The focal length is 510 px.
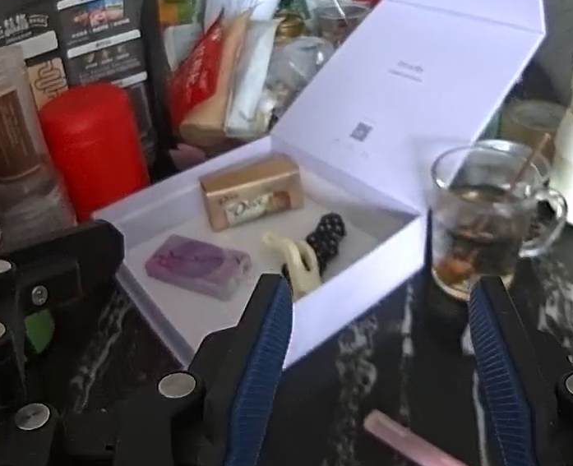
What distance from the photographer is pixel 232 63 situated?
1.905ft

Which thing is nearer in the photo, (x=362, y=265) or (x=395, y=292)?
(x=362, y=265)

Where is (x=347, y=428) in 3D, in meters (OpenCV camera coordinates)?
(0.037, 0.138, 0.335)

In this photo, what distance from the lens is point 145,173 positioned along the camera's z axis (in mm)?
512

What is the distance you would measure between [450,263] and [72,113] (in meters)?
0.364

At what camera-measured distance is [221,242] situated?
19.97 inches

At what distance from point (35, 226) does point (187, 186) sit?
6.85 inches

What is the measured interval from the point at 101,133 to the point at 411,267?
30.9cm

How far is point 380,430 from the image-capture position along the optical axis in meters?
0.321

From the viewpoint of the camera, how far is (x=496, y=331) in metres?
0.097

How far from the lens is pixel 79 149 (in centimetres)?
44.1

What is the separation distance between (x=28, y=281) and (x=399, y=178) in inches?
14.76

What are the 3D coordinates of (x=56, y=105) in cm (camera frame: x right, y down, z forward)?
(-23.3, -11.5, 45.6)

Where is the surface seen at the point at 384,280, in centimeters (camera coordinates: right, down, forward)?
(8.1, 4.1, 41.9)

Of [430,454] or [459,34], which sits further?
[459,34]

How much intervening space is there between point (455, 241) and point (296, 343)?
0.475 ft

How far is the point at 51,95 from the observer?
509 millimetres

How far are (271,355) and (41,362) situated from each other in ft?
1.231

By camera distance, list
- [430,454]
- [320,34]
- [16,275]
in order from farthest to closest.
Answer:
[320,34] → [430,454] → [16,275]

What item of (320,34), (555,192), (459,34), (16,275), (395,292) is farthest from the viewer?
(320,34)

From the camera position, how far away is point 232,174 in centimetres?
52.0

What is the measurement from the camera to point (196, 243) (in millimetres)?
482

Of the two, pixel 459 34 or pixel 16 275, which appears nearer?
pixel 16 275
